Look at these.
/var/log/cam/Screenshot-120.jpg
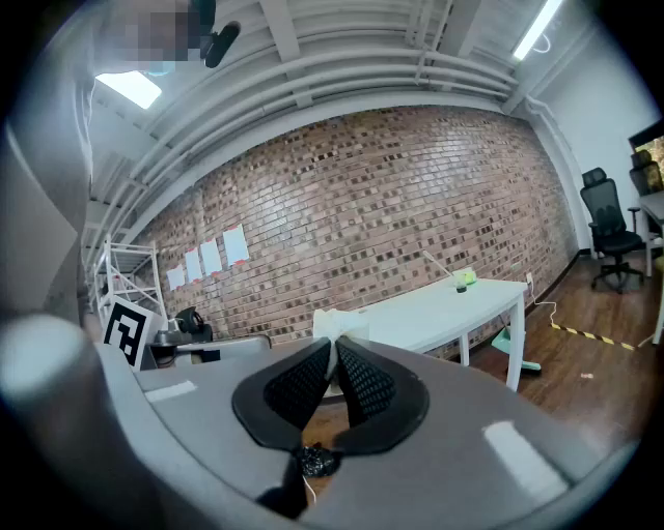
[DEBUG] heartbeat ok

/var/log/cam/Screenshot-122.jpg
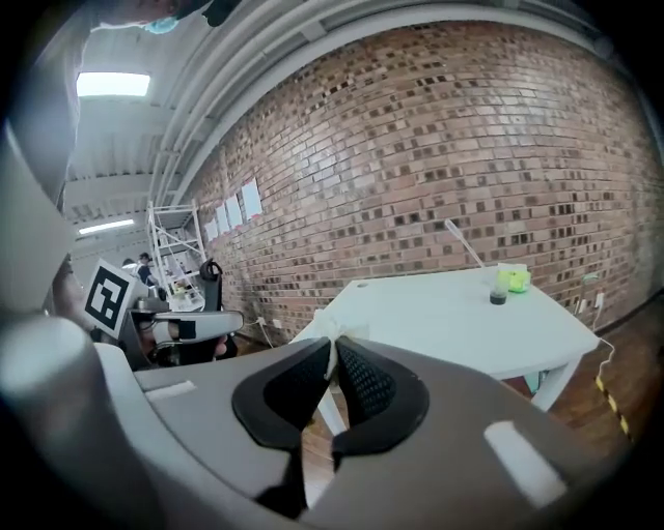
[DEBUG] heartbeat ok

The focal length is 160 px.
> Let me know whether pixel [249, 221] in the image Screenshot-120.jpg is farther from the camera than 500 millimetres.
Yes
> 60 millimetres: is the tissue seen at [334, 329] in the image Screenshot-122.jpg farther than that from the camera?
Yes
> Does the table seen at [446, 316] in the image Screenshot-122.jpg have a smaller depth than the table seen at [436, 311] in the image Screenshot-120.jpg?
Yes
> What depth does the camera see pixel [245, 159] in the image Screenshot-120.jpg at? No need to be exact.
1175 millimetres
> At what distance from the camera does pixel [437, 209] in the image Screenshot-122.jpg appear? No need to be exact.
636 millimetres
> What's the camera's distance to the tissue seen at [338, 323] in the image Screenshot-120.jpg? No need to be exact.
112 millimetres
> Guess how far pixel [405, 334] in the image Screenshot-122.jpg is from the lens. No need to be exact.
359 millimetres
